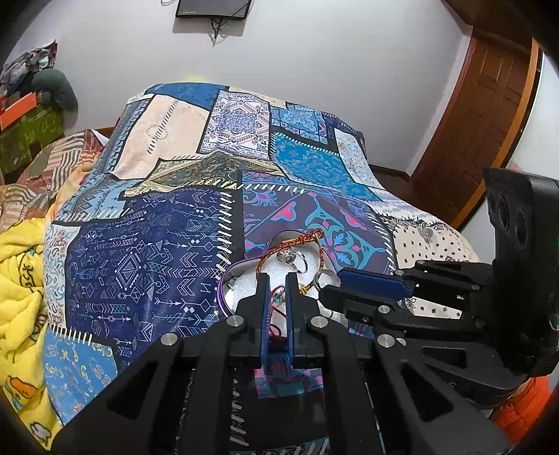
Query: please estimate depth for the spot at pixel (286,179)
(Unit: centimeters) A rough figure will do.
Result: 31cm.
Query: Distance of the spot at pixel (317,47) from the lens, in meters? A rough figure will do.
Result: 1.00m.
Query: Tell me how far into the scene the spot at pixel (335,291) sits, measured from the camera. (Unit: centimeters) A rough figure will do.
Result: 13cm.
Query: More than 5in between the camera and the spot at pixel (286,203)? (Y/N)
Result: Y.
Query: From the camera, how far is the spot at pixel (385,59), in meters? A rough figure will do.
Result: 1.09m.
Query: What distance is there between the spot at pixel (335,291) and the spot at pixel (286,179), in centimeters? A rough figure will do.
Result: 21cm.
